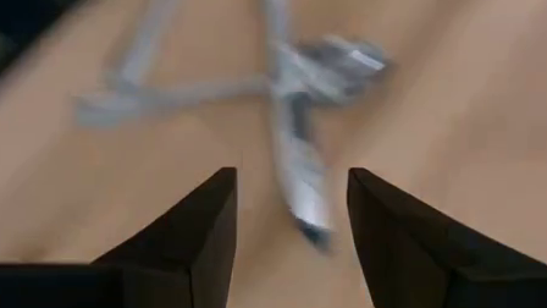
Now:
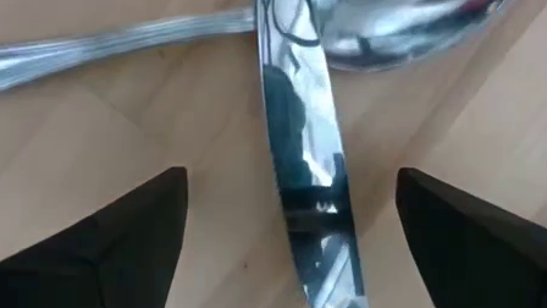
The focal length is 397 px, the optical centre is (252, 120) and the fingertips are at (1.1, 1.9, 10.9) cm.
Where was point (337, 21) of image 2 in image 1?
[308, 80]
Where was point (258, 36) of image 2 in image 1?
[270, 94]
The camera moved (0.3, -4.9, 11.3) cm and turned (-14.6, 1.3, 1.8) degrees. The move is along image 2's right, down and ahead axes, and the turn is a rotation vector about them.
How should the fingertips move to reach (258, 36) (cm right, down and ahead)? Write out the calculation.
In image 1: (270, 94)
Lens distortion: small
With the camera's turn undone = (270, 94) rotated by (14.6, -1.3, -1.8) degrees = (259, -12)
Parallax in y = -12 − 36 = -48 px
Pixels from centre = -12 − 120 = -132 px
Depth = (focal length × move down − pixels from centre × move ahead) / parallax = (397 × (-4.9) − (-132) × 11.3) / (-48) = (-1945.3 − (-1491.6)) / (-48) = -453.7 / (-48) = 9.5 cm
Right of the camera = (x − centre x) × depth / focal length = (258 − 252) × 9.5 / 397 = 0.1 cm
Down from the camera = (y − centre y) × depth / focal length = (36 − 120) × 9.5 / 397 = -2.0 cm
Offset = (right, down, depth) − fingertips = (0.1, -2.0, 9.5) − (1.1, 1.9, 10.9) = (-1.0, -3.9, -1.4) cm
If I closed now, would that point be between the fingertips? no
